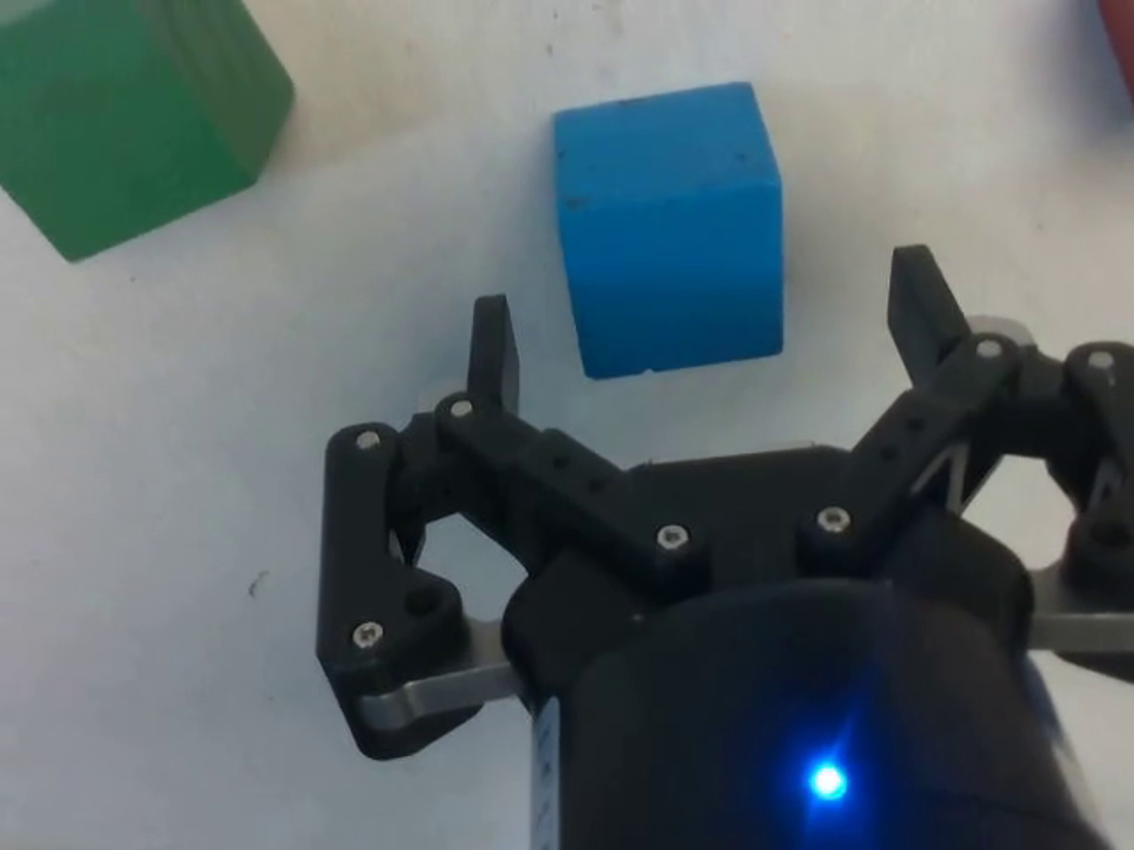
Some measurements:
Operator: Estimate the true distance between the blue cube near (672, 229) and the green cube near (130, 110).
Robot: Measured point to point, the blue cube near (672, 229) and the green cube near (130, 110) are 4.5 in apart.
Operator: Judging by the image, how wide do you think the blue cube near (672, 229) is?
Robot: Width-wise, the blue cube near (672, 229) comes in at 1.9 in.
